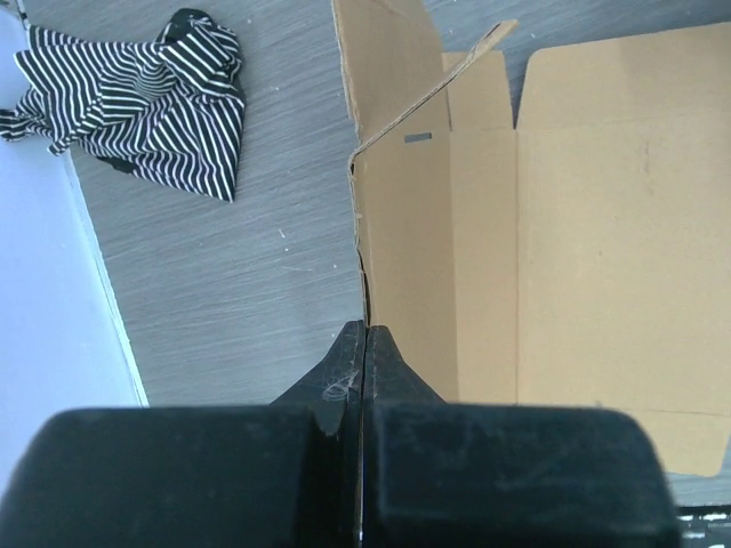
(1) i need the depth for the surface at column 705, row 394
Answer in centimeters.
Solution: approximately 36.7 cm
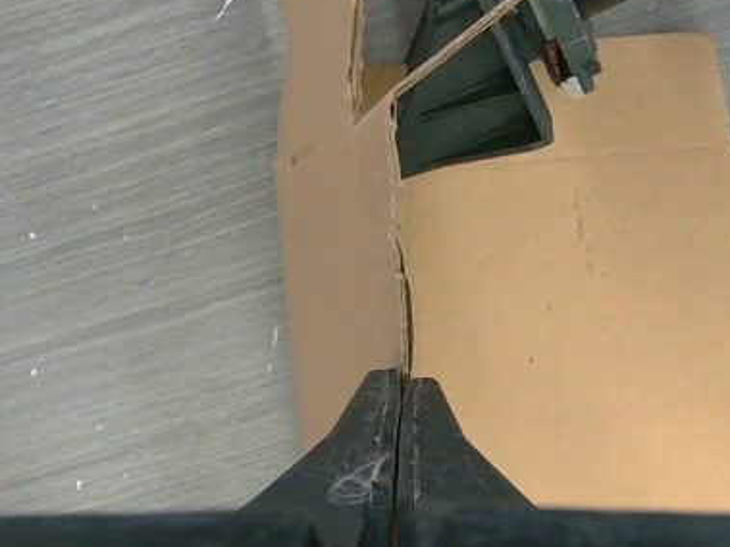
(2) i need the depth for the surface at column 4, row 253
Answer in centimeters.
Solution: approximately 40.7 cm
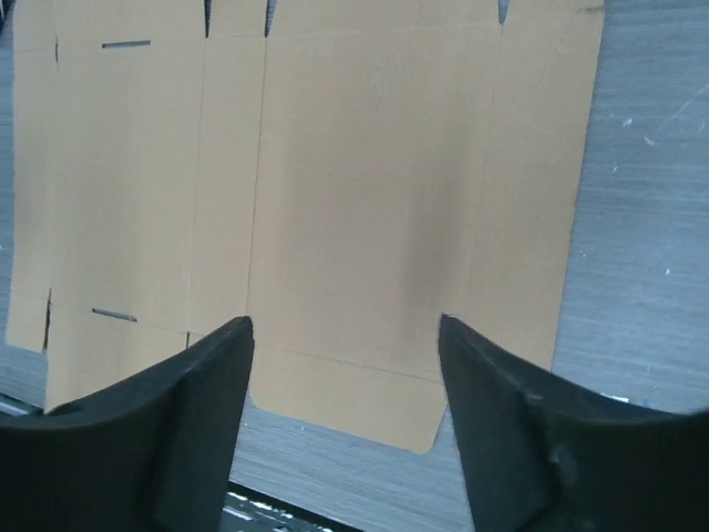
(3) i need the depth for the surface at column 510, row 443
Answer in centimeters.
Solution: approximately 8.2 cm
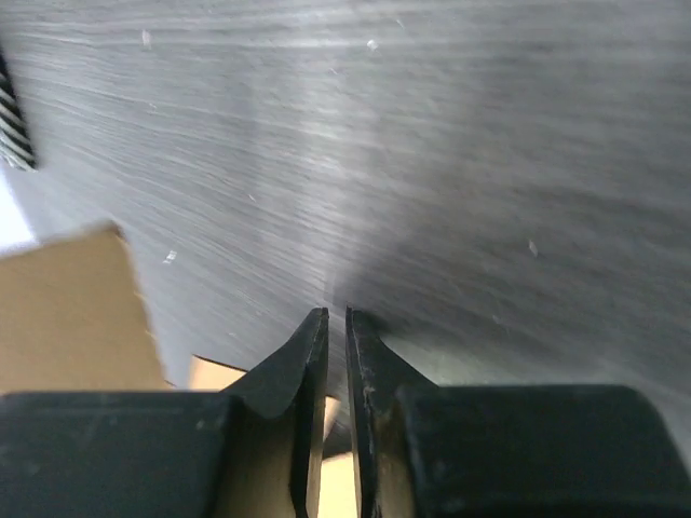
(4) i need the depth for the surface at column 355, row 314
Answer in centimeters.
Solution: approximately 13.4 cm
